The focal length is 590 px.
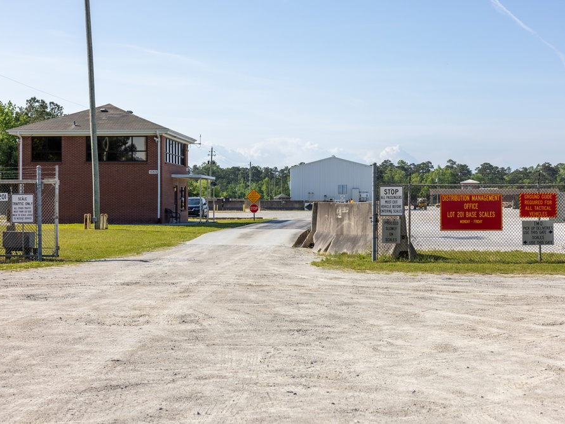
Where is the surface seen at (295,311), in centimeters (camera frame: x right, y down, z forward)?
(20, 153, 919)

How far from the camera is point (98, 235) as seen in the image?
84.9 feet

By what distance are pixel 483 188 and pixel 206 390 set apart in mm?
14211

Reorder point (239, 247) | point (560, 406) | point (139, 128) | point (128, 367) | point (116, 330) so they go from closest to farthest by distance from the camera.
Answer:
1. point (560, 406)
2. point (128, 367)
3. point (116, 330)
4. point (239, 247)
5. point (139, 128)

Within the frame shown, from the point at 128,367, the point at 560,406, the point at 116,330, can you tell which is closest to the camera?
the point at 560,406

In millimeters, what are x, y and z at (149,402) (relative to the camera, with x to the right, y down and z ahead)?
(-1130, 1618, 5081)

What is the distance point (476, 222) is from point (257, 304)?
322 inches

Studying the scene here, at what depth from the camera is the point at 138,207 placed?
38.5 metres

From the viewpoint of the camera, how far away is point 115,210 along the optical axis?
3883 cm

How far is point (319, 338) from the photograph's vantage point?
738cm

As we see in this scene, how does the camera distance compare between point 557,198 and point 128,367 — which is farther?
point 557,198

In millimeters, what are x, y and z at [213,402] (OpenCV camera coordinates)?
(-583, 1622, 5068)

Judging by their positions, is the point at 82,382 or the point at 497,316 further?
the point at 497,316

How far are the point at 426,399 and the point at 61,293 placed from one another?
7.90 m

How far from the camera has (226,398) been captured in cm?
516

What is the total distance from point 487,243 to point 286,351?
54.7ft

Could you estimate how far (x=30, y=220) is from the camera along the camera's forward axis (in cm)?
1678

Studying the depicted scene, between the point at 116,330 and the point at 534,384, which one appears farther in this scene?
the point at 116,330

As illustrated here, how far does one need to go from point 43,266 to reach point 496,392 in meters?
12.9

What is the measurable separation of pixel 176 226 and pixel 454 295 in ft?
83.3

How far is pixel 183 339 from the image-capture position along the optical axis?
7.32 meters

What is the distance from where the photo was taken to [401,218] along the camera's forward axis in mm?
15632

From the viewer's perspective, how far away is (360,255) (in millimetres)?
16578
